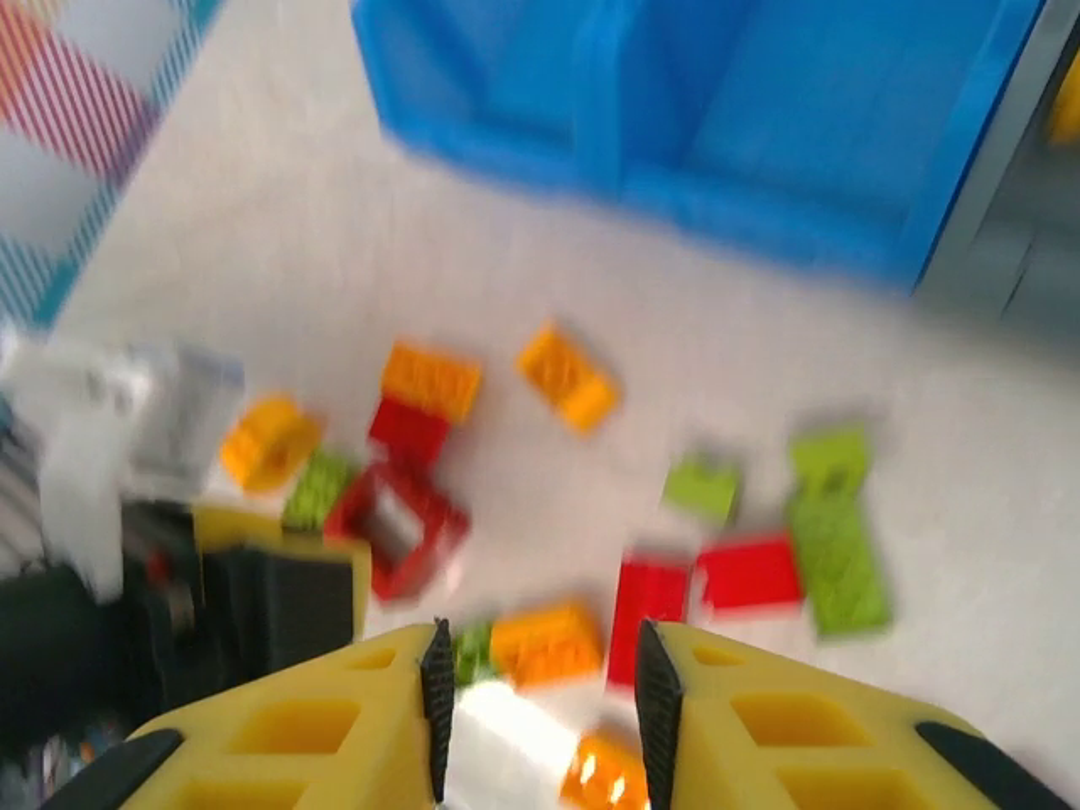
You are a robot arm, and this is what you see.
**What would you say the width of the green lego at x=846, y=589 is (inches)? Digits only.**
1.2

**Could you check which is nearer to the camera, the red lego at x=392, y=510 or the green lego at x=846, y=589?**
green lego

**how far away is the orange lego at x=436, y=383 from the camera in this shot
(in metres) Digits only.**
0.386

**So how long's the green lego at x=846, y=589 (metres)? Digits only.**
0.059

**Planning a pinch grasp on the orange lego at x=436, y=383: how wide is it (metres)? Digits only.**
0.035

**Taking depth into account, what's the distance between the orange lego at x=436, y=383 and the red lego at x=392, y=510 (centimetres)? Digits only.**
8.3

